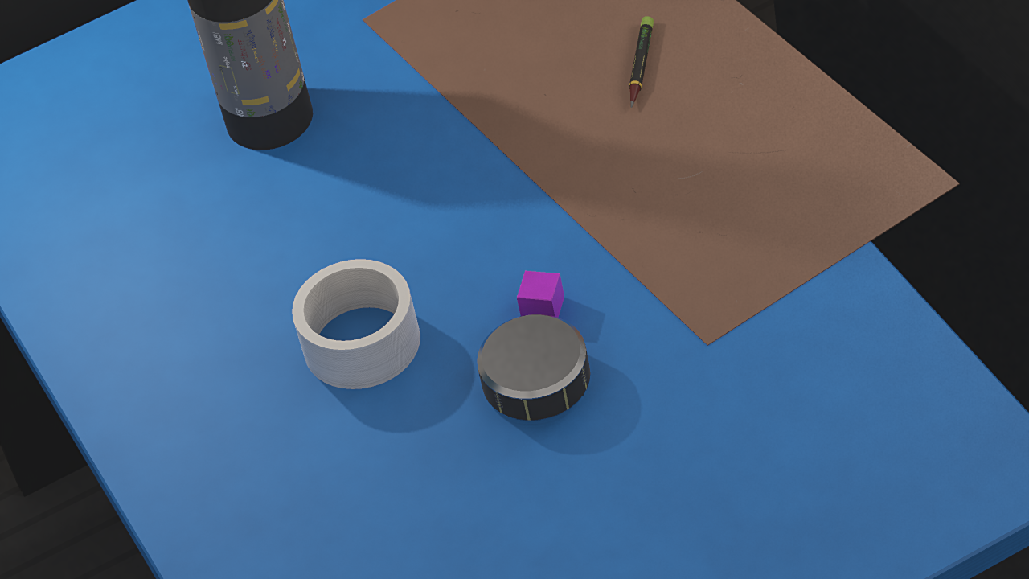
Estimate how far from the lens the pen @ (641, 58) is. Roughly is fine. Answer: 253 centimetres
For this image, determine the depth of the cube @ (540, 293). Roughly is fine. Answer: 235 centimetres
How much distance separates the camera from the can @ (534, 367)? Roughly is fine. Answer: 229 centimetres
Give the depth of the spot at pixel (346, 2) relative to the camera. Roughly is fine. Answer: 265 centimetres
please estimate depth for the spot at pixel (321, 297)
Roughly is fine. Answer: 238 centimetres
